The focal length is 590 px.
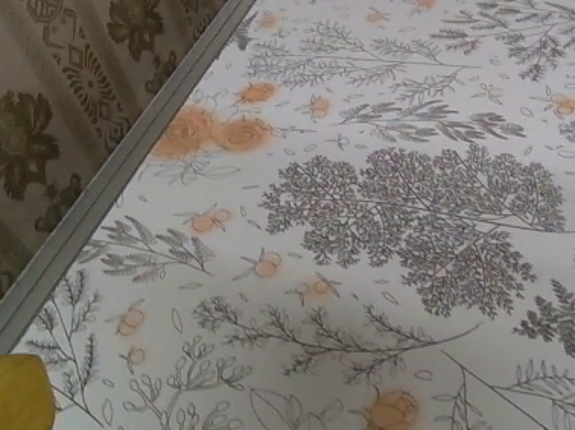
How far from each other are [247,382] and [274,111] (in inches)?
6.83

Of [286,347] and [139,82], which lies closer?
[286,347]

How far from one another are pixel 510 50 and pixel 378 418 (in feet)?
0.821

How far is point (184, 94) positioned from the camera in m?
0.411

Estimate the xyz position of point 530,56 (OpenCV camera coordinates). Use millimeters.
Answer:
(155, -101, 362)

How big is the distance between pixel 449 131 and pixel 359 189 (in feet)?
0.216

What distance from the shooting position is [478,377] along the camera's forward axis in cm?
24.6

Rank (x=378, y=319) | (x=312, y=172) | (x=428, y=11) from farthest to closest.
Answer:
(x=428, y=11)
(x=312, y=172)
(x=378, y=319)

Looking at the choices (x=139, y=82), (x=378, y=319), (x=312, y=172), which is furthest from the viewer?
(x=139, y=82)

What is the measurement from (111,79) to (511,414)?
34.2cm

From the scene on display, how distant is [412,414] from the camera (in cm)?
24.2

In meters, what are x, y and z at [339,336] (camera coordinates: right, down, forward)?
(0.024, 0.054, 0.269)

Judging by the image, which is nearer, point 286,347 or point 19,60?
point 286,347

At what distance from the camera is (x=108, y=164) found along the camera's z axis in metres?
0.406

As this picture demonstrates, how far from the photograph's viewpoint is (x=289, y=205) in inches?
12.63

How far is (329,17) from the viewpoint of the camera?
0.426 meters

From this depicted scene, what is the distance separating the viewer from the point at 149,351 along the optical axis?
282 mm

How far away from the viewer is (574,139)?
1.031 feet

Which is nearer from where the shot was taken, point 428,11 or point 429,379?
point 429,379

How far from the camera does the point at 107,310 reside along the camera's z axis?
0.300 meters

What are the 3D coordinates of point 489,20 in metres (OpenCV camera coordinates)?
(0.140, -0.135, 0.393)

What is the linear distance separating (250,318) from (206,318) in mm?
21

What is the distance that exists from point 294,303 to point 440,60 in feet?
0.638
